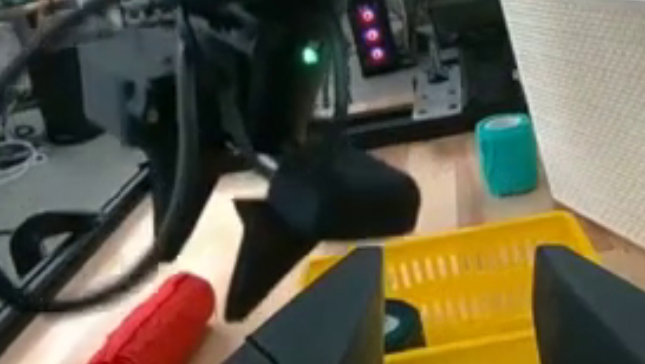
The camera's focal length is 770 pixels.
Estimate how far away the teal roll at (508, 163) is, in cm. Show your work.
Real size ≈ 6.6 cm
Edge pixels: (502, 113), (513, 195)
Size in pixels = √((513 - 502)² + (195 - 113)²) = 83 px
Distance = focal length · real size / size in pixels = 770 · 6.6 / 83 = 61.2 cm
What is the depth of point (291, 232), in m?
0.347
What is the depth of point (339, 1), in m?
0.344
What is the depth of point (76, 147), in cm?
435.6
